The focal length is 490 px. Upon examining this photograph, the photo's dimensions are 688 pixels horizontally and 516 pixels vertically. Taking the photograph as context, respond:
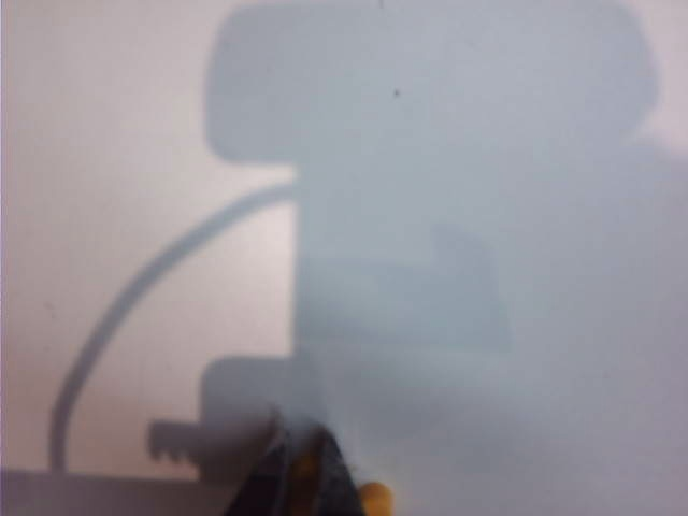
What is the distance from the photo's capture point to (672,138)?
8.6 cm

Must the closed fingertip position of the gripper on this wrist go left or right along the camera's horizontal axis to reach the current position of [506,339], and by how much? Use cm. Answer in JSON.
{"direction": "right", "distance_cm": 3.9}

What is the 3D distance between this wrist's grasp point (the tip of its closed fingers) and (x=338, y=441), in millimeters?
8

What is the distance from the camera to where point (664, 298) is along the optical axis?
0.296 feet

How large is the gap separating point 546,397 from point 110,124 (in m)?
0.098

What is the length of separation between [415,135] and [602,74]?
33 millimetres

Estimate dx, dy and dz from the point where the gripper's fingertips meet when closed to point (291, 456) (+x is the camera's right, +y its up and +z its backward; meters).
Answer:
(-0.003, -0.004, -0.005)

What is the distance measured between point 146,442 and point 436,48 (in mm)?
96

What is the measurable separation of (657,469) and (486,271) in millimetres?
52

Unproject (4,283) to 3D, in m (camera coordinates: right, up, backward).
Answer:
(-0.070, -0.005, -0.099)

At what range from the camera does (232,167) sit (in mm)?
92

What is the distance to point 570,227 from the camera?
3.52 inches

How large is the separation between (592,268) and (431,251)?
29 mm

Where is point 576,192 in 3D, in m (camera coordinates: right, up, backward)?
(0.041, 0.011, -0.088)

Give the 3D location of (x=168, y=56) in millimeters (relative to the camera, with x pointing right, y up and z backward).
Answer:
(-33, 36, -89)

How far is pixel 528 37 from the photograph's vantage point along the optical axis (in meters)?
0.085

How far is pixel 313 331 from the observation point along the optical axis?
3.79 inches

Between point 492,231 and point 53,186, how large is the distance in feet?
0.277

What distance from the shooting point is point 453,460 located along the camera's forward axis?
9.9 cm

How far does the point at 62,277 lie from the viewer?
0.098 m

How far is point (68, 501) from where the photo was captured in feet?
0.348
